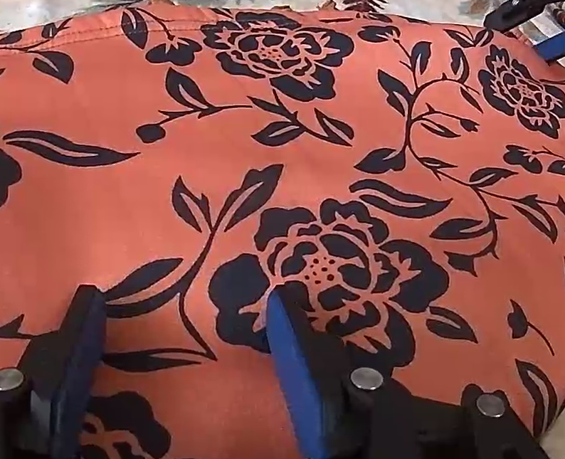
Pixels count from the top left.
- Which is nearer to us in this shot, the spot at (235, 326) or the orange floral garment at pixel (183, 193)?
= spot at (235, 326)
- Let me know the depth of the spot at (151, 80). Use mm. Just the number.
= 181
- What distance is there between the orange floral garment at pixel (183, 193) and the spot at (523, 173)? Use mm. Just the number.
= 171
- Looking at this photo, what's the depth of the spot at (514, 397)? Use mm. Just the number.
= 124
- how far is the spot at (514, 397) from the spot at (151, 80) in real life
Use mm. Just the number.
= 192
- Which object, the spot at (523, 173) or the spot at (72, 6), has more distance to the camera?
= spot at (72, 6)
